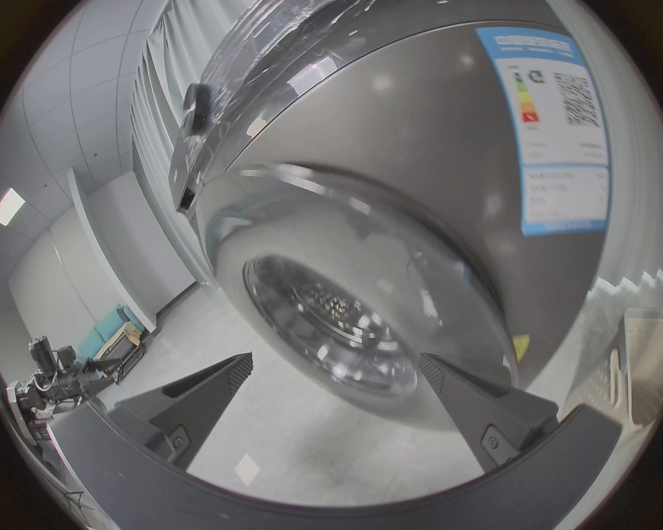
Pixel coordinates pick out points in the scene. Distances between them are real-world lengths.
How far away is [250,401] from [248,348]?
40.8 centimetres

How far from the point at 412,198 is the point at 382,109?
2.19 inches

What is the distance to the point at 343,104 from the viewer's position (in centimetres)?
8.5

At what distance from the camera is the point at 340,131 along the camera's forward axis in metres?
0.097

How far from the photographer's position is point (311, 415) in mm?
548

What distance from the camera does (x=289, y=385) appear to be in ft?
2.305

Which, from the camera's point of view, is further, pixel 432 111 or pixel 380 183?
pixel 380 183

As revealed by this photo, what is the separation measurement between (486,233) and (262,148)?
0.582 ft

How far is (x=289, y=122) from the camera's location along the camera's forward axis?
10.6 cm

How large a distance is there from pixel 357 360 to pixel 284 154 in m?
0.381

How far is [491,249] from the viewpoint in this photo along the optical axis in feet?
0.293

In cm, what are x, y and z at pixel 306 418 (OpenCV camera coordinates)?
(-9.7, 58.0, 54.5)

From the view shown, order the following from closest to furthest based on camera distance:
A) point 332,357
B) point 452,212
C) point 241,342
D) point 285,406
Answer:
1. point 452,212
2. point 332,357
3. point 285,406
4. point 241,342

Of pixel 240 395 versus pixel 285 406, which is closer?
pixel 285 406

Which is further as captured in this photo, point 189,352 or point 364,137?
point 189,352

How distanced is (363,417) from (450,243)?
650mm

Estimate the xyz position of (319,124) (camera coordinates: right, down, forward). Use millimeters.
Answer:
(-8, -92, 99)

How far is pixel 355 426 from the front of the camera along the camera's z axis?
0.464 meters

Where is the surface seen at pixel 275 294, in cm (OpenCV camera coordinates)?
(-11.2, 5.8, 34.1)

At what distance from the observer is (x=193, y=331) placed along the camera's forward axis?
1.522 meters

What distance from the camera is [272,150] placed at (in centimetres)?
12.8

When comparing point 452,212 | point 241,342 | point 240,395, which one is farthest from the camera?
point 241,342

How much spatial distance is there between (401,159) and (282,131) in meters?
0.089
